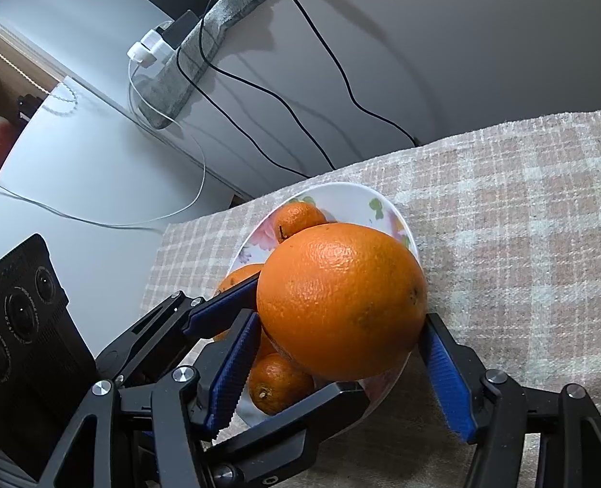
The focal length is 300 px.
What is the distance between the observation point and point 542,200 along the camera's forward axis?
0.421 ft

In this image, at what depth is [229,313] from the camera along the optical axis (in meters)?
0.150

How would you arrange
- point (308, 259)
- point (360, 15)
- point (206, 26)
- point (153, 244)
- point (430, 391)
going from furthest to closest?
point (153, 244) → point (206, 26) → point (360, 15) → point (430, 391) → point (308, 259)

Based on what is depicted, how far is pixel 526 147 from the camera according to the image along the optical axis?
14.5cm

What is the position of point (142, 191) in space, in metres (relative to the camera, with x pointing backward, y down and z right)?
(-0.549, -0.107, -0.332)

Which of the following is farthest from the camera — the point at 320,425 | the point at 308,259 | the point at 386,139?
the point at 386,139

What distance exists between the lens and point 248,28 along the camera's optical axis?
308 mm

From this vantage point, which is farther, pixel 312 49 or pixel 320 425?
pixel 312 49

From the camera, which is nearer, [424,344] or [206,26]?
[424,344]

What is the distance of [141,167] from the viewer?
54.8 centimetres

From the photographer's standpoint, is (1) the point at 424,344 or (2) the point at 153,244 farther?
(2) the point at 153,244

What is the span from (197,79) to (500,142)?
1.412 ft

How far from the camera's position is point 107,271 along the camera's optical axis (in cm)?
48.4

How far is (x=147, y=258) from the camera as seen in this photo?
1.797 ft

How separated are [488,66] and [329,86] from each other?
8.76 inches

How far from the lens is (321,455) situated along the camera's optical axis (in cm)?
15.7

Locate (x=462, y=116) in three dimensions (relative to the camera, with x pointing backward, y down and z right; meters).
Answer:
(-0.349, -0.184, 0.225)

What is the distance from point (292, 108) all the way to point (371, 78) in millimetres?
141

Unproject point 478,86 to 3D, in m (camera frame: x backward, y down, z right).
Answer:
(-0.295, -0.207, 0.225)

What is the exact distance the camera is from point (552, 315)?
0.104 meters

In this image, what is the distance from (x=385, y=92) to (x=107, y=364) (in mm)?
425

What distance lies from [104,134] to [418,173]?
0.595 metres

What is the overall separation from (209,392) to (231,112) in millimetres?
493
